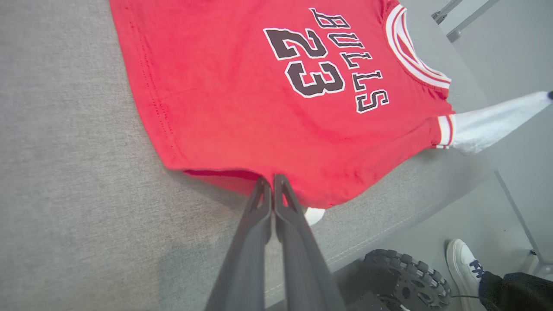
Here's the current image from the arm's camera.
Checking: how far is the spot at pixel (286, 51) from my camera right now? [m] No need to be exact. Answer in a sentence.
The spot at pixel (286, 51) lies at roughly 0.23 m from the camera.
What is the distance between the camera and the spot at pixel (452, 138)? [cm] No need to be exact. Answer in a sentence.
Along the camera's viewing axis, the spot at pixel (452, 138) is 24 cm out.
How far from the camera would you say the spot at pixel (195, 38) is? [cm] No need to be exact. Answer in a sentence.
The range from the camera to the spot at pixel (195, 38) is 19 cm.
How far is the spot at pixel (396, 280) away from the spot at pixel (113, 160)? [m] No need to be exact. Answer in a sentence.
The estimated distance from the spot at pixel (113, 160) to the spot at pixel (396, 280) is 0.51 m.
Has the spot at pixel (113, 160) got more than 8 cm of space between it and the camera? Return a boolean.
true
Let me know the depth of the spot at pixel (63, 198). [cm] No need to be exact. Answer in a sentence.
The range from the camera to the spot at pixel (63, 198) is 13 cm.
